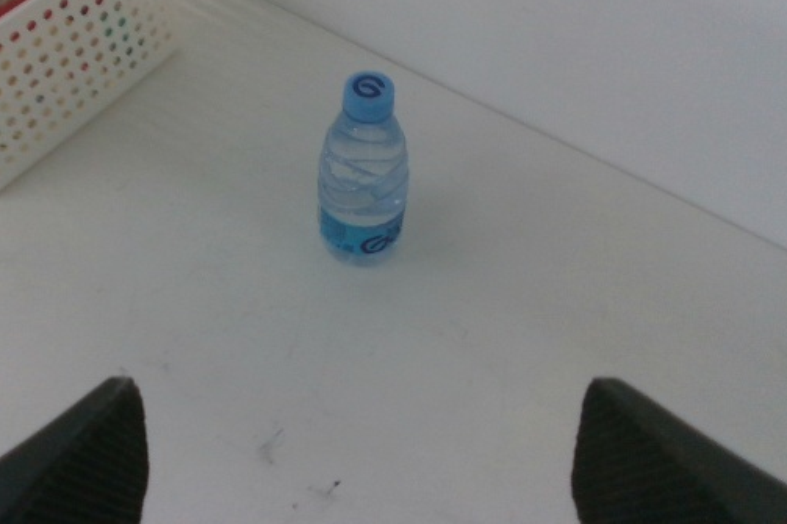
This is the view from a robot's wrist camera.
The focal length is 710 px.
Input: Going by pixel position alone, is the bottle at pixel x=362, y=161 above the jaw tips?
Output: Yes.
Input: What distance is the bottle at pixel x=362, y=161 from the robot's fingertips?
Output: The fingertips are 36.5 cm from the bottle at pixel x=362, y=161.
